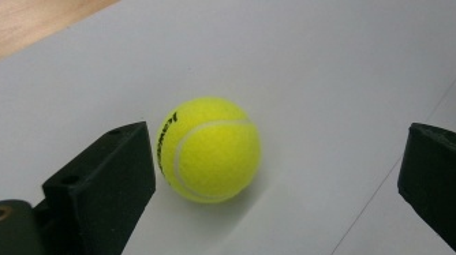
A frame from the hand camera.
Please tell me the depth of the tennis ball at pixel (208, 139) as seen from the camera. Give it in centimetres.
approx. 16.3 cm

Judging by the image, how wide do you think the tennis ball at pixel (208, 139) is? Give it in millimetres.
approx. 61 mm

